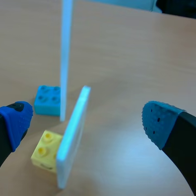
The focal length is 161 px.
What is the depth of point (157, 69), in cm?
27.1
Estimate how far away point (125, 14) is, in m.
0.406
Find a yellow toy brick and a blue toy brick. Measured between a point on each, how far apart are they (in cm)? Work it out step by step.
Yellow toy brick: pixel (44, 155), depth ~ 14.6 cm
Blue toy brick: pixel (47, 100), depth ~ 17.6 cm
Difference across the image ~ 5.0 cm
Depth difference = 17.6 - 14.6 = 3.0 cm
Distance = sqrt(difference across the image**2 + depth difference**2) = sqrt(5.0**2 + 3.0**2) = 5.8 cm
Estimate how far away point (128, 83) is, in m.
0.240
